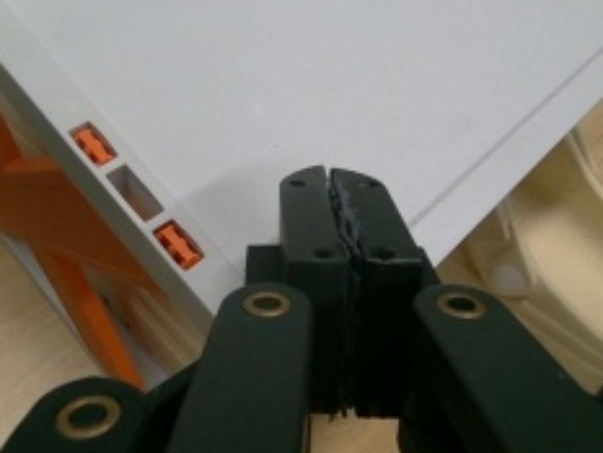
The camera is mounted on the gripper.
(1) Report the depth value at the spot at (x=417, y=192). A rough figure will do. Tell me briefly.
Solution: It's 125mm away.
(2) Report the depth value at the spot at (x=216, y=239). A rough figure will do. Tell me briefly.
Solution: It's 100mm away.
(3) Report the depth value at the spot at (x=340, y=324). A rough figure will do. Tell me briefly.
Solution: It's 81mm away.
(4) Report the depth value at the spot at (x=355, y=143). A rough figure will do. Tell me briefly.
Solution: It's 126mm away.
